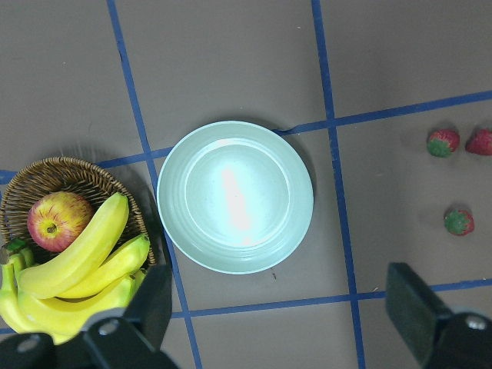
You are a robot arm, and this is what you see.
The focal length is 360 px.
Input: The strawberry at x=443, y=142 would vanish from the frame earliest under a pan in which direction, right or left?
Output: left
Input: Which would take more wrapping paper to cover completely, the pale mint plate at x=234, y=187 or the strawberry at x=443, y=142?
Output: the pale mint plate
Input: Suppose the right side of the image were blacked out. Would the strawberry at x=443, y=142 be hidden?
Output: yes
Input: Which would be easier to squeeze onto a nearly full shelf, the strawberry at x=443, y=142 or the pale mint plate at x=234, y=187?
Output: the strawberry
